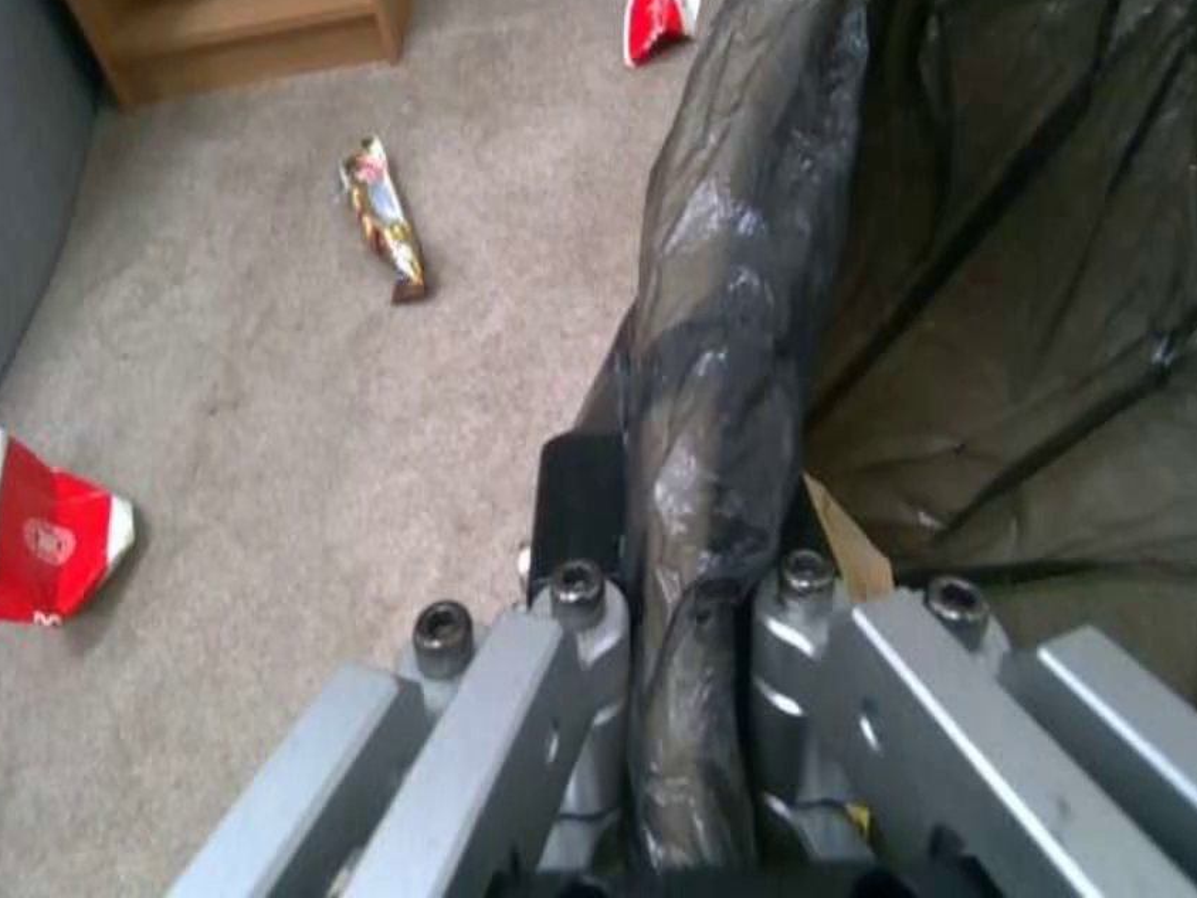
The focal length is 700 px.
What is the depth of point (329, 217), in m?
0.80
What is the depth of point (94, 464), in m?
0.66
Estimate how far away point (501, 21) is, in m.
0.97
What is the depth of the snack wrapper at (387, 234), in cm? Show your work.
Actual size: about 17.9 cm
Endpoints: (358, 151), (411, 299)
Size in the image = sqrt((411 - 358)^2 + (299 - 151)^2) = 157 px
Distance from the camera = focal length * actual size / size in the image = 700 * 17.9 / 157 = 79.8 cm
